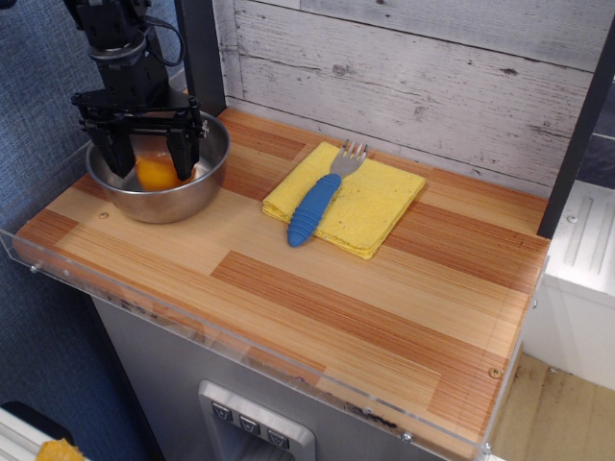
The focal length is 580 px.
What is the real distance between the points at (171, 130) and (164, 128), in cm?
1.4
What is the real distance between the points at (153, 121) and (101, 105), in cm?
3.8
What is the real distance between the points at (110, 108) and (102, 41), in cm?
5.4
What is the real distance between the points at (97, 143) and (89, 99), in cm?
3.4
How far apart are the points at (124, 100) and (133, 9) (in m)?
0.07
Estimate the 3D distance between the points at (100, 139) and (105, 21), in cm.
9.9
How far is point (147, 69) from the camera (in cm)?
41.6
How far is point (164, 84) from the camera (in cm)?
44.2
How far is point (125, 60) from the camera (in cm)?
38.9
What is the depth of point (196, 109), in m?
0.42
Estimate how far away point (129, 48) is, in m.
0.39
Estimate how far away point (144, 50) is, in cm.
39.8
